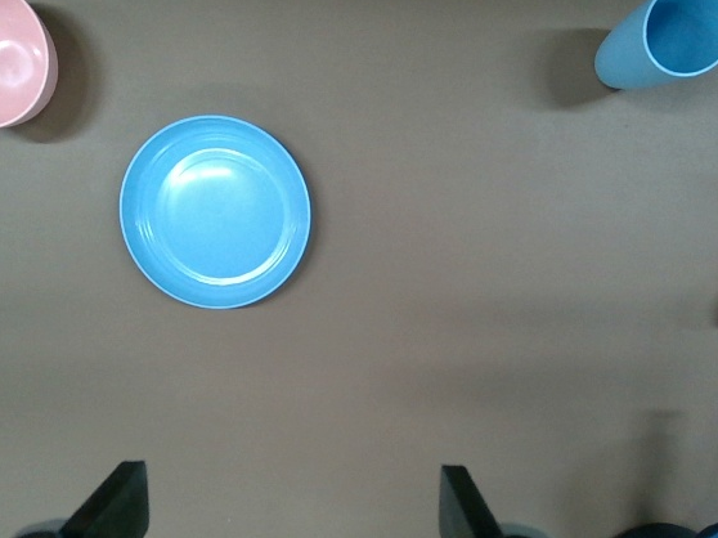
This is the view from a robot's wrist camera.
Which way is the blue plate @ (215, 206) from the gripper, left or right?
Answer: Left, no doubt.
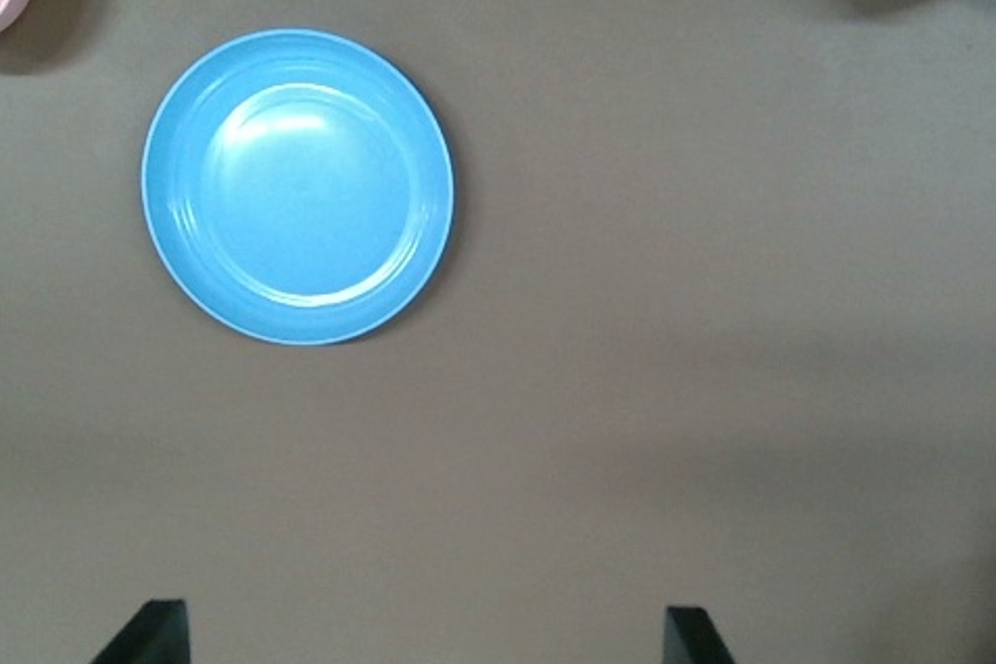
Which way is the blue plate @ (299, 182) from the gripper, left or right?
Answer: Left, no doubt.
